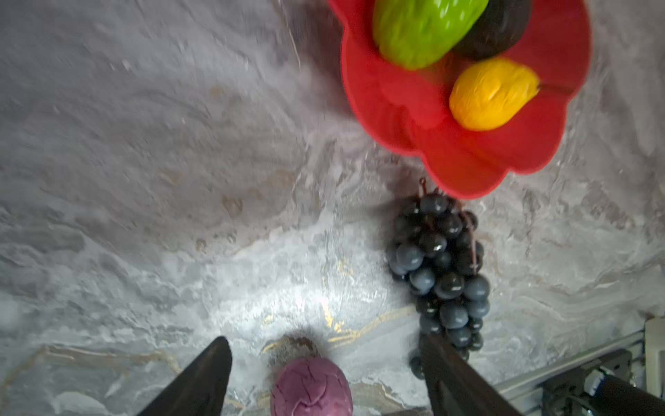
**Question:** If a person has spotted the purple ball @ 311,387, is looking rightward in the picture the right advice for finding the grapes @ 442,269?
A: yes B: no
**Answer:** A

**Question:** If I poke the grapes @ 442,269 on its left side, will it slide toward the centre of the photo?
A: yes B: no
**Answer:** B

